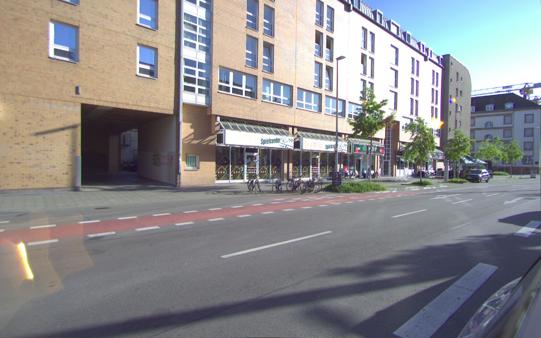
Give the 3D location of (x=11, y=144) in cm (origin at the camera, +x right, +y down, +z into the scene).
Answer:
(-1136, -90, 1243)

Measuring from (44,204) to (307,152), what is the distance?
20.5 m

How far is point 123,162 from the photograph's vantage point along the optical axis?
116 feet

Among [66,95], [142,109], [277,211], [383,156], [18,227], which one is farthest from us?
[383,156]

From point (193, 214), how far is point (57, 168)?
29.9 feet

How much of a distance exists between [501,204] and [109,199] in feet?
54.1

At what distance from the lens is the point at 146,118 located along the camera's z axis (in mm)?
20133

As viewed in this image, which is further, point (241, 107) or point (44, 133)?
point (241, 107)

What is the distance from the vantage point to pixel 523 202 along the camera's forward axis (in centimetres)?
1267

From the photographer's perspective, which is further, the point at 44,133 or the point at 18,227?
the point at 44,133

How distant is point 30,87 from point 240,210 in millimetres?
11520

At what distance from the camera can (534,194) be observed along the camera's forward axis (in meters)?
16.0

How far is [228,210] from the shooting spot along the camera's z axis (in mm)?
9657

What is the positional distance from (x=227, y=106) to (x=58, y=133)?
986 centimetres

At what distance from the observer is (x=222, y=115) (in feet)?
65.2

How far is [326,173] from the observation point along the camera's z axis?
28.4 metres

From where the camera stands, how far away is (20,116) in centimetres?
1262

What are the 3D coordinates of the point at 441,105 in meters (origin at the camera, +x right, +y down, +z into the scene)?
(28.72, -9.51, 45.99)

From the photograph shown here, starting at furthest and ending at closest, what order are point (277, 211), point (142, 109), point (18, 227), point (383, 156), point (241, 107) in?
1. point (383, 156)
2. point (241, 107)
3. point (142, 109)
4. point (277, 211)
5. point (18, 227)

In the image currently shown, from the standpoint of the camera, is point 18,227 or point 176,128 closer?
point 18,227

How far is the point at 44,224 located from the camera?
7.25m

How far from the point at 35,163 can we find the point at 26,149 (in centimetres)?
70

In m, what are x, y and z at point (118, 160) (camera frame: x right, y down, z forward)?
(-16.30, -0.60, 30.68)
